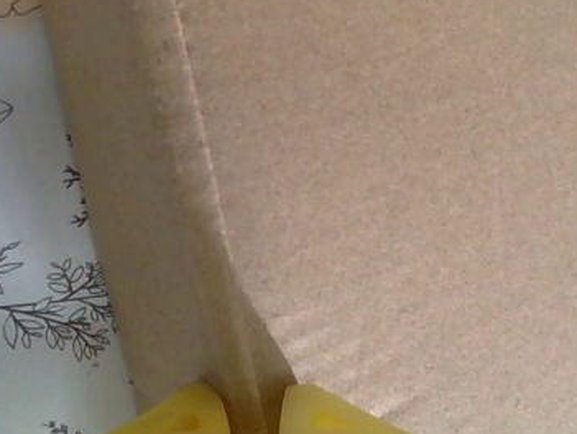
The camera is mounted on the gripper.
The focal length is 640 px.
<question>distance from camera to the point at (314, 385), in centimetres? Return JSON.</question>
<answer>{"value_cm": 9.2}</answer>
<question>Distance of the point at (171, 336) from the lens, in centimetres? Return JSON.</question>
<answer>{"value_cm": 9.6}</answer>
<question>Which one is closer up, the point at (209, 293) or the point at (456, 350)? Return JSON.</question>
<answer>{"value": "point at (209, 293)"}</answer>
<question>Please compare the point at (234, 415) and the point at (571, 155) and say which is nearer to the camera. Return JSON.</question>
<answer>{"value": "point at (234, 415)"}</answer>
<question>Taking depth into account, what's the distance between the point at (234, 415) and the point at (329, 35), in centimetres? Return JSON.</question>
<answer>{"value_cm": 5.7}</answer>
<question>How much distance separates the camera from the point at (329, 35), in centimetres? Return JSON.</question>
<answer>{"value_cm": 9.7}</answer>
